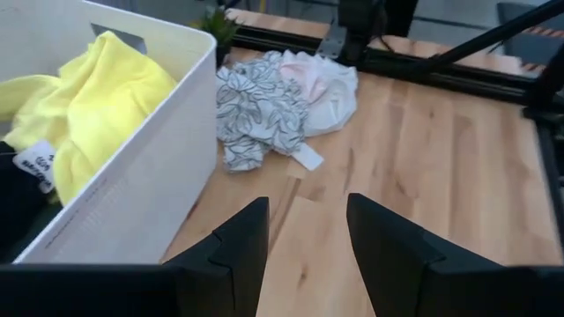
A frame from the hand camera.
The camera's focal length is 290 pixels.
Prompt: In the wrist-mounted camera's picture, how far above or below the tool's aim does the yellow garment at x=81, y=110 appear?
Response: 6 millimetres up.

Prompt: How far do the fingertips need to slide left or right to match up with the white tag at x=33, y=158?
Response: 258 millimetres left.

Prompt: Is the yellow garment at x=81, y=110 leftward or rightward of the gripper?
Response: Left.

Prompt: What lateral offset separates the black garment at x=22, y=197 from the gripper's fingertips?
Response: 260 millimetres left.

Prompt: how far forward along the gripper's axis is the yellow garment at x=81, y=110 relative to the finger tips
Response: 190 millimetres.

